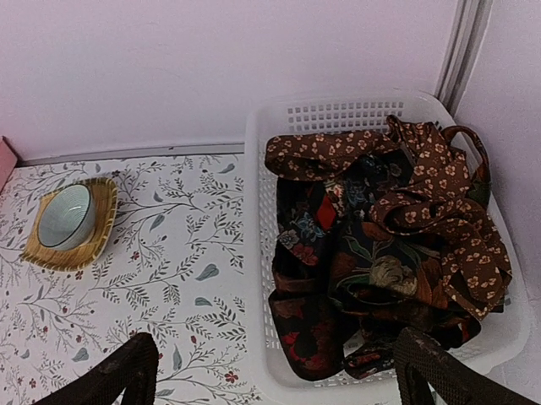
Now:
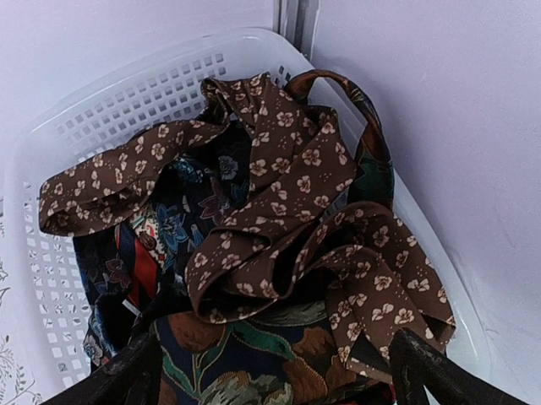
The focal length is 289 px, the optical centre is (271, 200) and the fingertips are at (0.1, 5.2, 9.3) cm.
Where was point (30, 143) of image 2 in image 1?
[267, 109]
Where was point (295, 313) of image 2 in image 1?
[424, 248]
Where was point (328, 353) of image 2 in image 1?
[438, 275]
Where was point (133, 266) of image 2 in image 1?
[316, 209]
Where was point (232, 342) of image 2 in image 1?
[393, 244]
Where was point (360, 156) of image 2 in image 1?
[474, 179]
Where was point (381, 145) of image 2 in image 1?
[487, 173]
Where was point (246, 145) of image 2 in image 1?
[406, 162]
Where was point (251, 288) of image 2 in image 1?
[415, 214]
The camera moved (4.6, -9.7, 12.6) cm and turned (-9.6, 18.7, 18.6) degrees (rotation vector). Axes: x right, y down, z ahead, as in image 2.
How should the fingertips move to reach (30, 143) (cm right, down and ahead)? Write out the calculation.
Match in image 1: (267, 109)
Lens distortion: too large to triangulate
Estimated depth ≈ 18.2 cm
Right of the camera ≈ -20.5 cm
Down from the camera ≈ -4.9 cm
From the fingertips = (right, down, depth) − fingertips = (-20.5, -4.9, 18.2) − (0.1, 5.2, 9.3) = (-20.6, -10.1, 8.9) cm
Would closing now pinch that exact spot? no
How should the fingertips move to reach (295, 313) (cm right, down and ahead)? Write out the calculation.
Match in image 1: (424, 248)
Lens distortion: noticeable, but triangulation still works here
Without the rotation = (424, 248) rotated by (9.6, -18.7, -18.6) degrees = (318, 166)
Parallax in y = 166 − 313 = -147 px
Pixels from centre = 166 − 200 = -34 px
Depth = (focal length × move down − pixels from centre × move ahead) / parallax = (289 × (-9.7) − (-34) × 12.6) / (-147) = (-2803.3 − (-428.4)) / (-147) = -2374.9 / (-147) = 16.2 cm
Right of the camera ≈ 1.4 cm
Down from the camera ≈ 6.7 cm
From the fingertips = (right, down, depth) − fingertips = (1.4, 6.7, 16.2) − (0.1, 5.2, 9.3) = (1.3, 1.5, 6.9) cm
Would closing now pinch that exact spot? no
